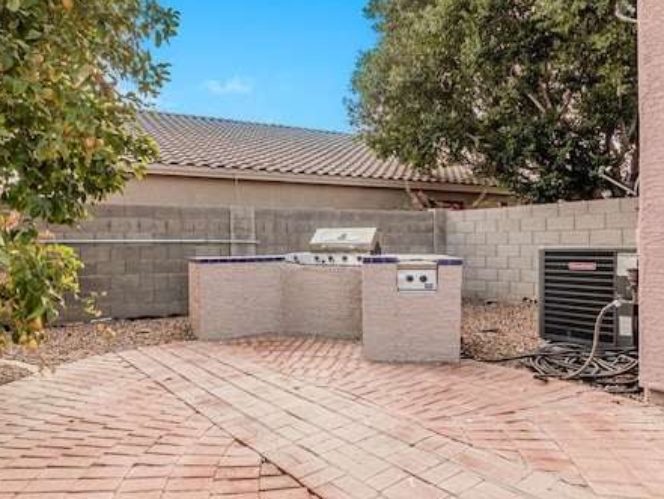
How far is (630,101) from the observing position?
8.68m

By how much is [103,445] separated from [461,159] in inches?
370

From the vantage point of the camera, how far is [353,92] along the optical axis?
37.7ft

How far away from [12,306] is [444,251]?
8.31m

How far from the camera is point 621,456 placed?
2.90m

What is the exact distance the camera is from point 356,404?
11.9 ft

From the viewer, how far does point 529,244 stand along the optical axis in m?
8.64

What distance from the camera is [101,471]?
2.45 meters

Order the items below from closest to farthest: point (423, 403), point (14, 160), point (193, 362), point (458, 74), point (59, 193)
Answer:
point (14, 160) → point (59, 193) → point (423, 403) → point (193, 362) → point (458, 74)

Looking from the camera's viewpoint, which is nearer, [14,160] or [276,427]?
[14,160]

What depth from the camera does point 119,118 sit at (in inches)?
140

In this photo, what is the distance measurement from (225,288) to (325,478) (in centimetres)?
354

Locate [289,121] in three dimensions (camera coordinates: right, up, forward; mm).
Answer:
(-1612, 4734, 16946)

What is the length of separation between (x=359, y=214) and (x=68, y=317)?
17.1ft

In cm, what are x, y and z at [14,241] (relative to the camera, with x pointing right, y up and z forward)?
(-190, 4, 255)

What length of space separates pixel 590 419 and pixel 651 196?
1.68m

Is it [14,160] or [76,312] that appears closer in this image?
[14,160]

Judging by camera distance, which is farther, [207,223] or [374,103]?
[374,103]

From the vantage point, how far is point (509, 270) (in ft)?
29.3

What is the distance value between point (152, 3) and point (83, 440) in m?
2.90

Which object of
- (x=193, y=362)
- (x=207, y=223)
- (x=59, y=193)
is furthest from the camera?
(x=207, y=223)

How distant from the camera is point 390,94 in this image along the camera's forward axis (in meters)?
10.2

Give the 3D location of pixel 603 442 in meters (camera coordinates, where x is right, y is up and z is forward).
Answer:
(1.65, -1.19, 3.08)
